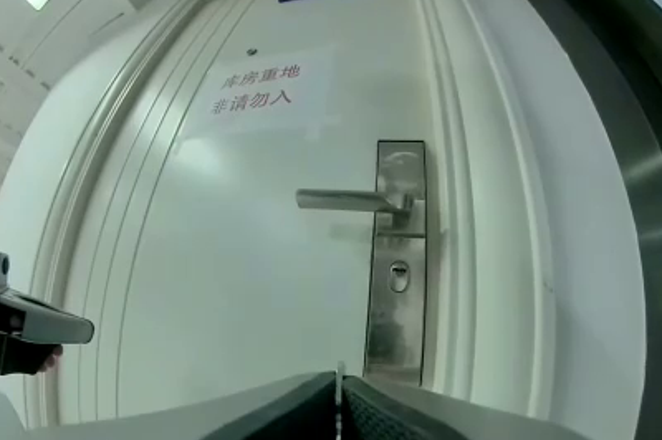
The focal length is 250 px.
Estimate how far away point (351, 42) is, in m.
0.46
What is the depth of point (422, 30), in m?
0.43
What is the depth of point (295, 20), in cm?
52.0
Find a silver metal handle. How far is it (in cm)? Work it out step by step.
Position in the image: (311, 200)
Edges: (296, 197), (410, 205)
Size in pixels = √((410 - 296)² + (205 - 197)²) = 114 px
True size ≈ 13.0 cm
Depth = focal length × true size / size in pixels = 250 × 13.0 / 114 = 28.5 cm
